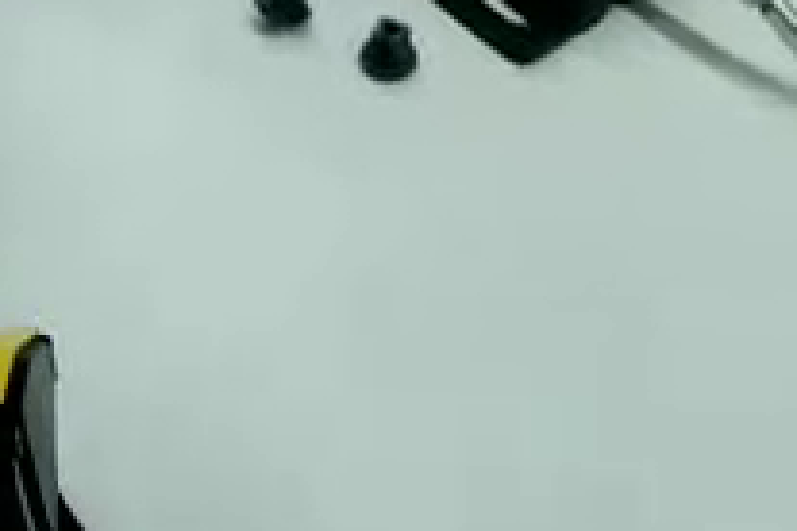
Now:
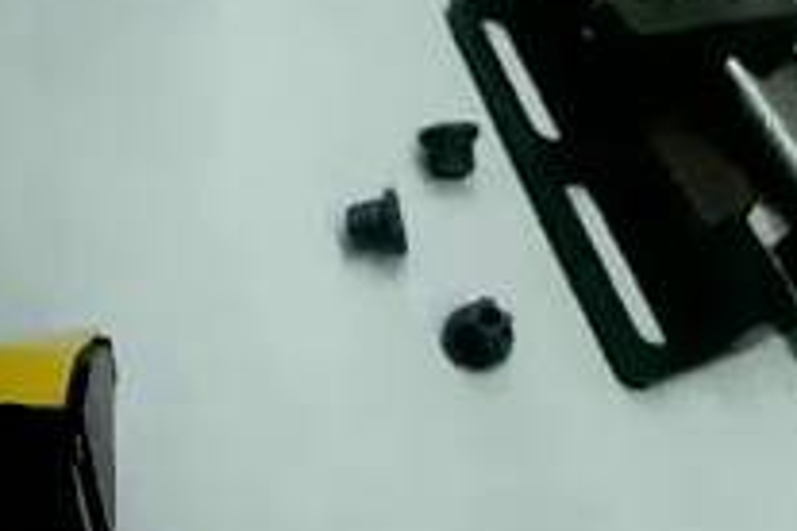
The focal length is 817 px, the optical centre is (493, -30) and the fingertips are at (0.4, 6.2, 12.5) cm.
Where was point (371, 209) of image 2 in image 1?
out of view
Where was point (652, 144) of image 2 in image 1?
out of view
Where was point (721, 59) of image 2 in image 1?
out of view
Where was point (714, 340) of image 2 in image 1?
[567, 15]
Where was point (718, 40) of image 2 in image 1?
out of view
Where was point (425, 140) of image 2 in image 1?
out of view
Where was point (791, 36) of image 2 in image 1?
out of view
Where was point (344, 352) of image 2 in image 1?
[285, 93]
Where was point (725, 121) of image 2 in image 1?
out of view
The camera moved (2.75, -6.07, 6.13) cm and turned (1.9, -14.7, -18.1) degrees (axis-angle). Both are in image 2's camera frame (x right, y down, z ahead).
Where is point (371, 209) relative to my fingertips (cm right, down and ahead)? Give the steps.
In image 1: out of view, so can't triangulate
Estimated depth: about 20.8 cm
Right of the camera: about -3.2 cm
Down from the camera: about 6.3 cm
Offset = (right, down, depth) - fingertips = (-3.2, 6.3, 20.8) - (0.4, 6.2, 12.5) = (-3.6, 0.1, 8.3) cm
Would the fingertips close on that exact spot? no
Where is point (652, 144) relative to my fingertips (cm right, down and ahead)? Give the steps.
In image 1: out of view, so can't triangulate
Estimated depth: about 23.2 cm
Right of the camera: about 4.6 cm
Down from the camera: about 5.1 cm
Offset = (right, down, depth) - fingertips = (4.6, 5.1, 23.2) - (0.4, 6.2, 12.5) = (4.2, -1.1, 10.7) cm
Would the fingertips close on that exact spot? no
